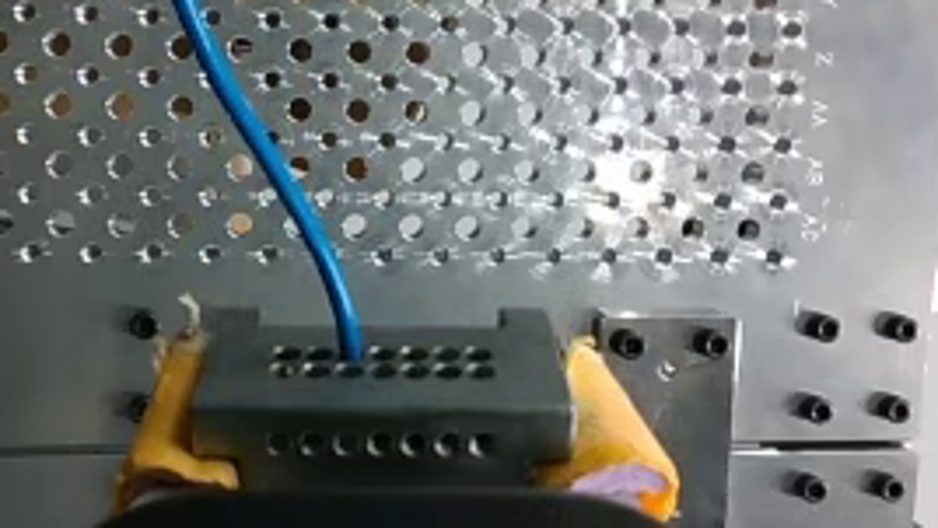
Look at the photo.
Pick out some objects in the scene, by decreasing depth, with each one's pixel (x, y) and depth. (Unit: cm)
1. black bolt: [813, 491], 39.2 cm
2. black bolt: [887, 487], 39.0 cm
3. black bolt: [890, 407], 38.6 cm
4. black bolt: [813, 410], 38.5 cm
5. black bolt: [894, 326], 38.4 cm
6. black bolt: [820, 326], 38.0 cm
7. black bolt: [712, 344], 37.4 cm
8. black bolt: [628, 344], 37.3 cm

